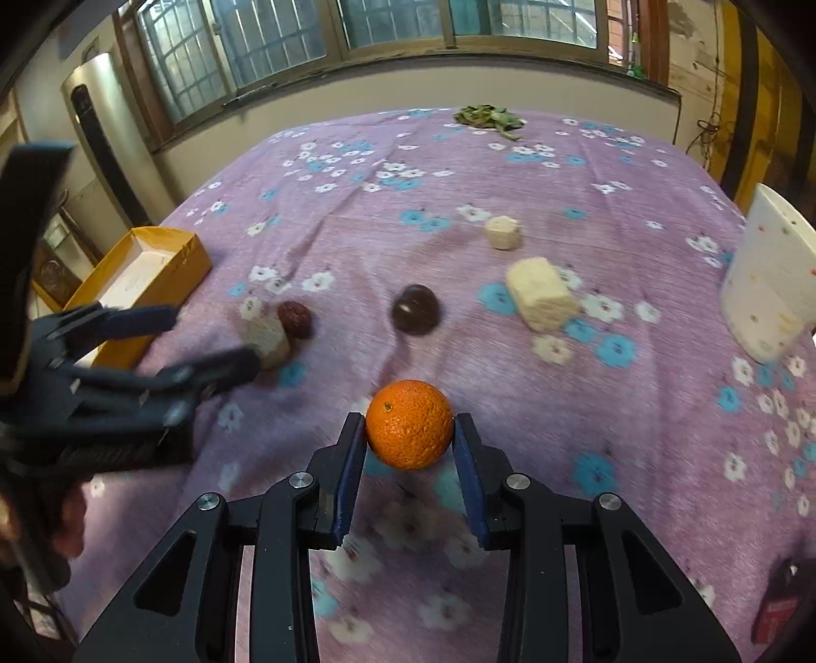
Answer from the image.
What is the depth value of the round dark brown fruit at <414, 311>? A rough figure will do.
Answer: ~16 centimetres
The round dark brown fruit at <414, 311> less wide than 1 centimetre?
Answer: No
